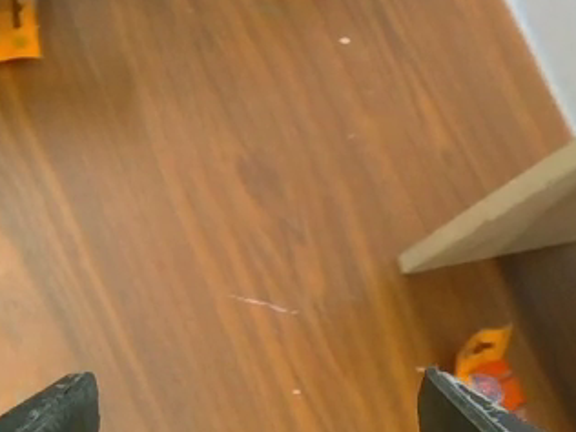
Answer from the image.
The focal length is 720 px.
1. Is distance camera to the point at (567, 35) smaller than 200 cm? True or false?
true
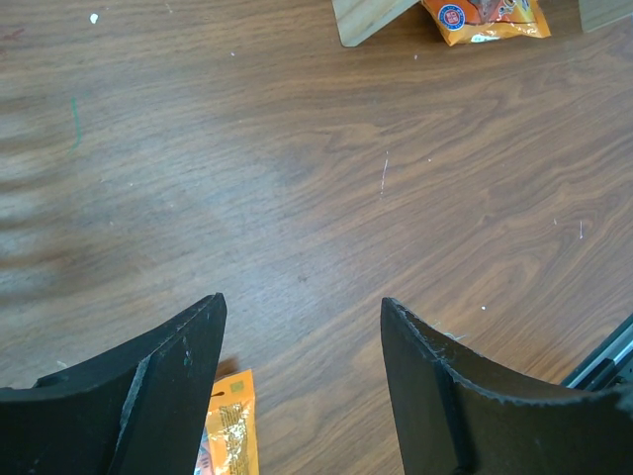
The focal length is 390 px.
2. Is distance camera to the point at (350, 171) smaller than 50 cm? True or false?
true
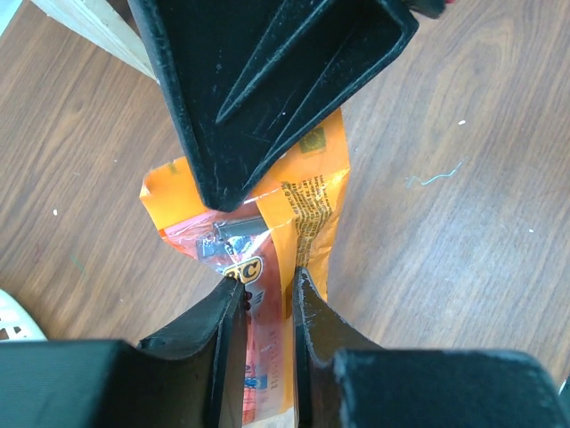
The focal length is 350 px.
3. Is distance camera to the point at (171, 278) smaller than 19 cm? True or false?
false
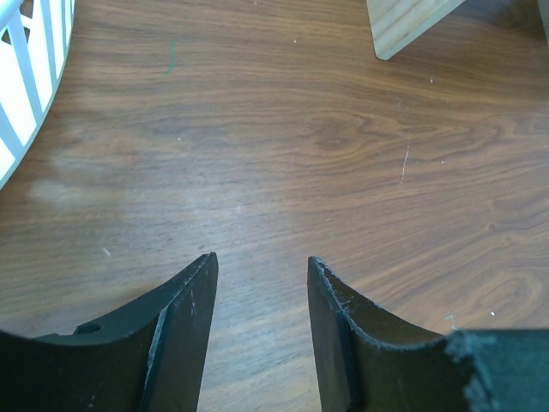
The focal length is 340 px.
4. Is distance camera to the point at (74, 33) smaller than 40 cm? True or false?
true
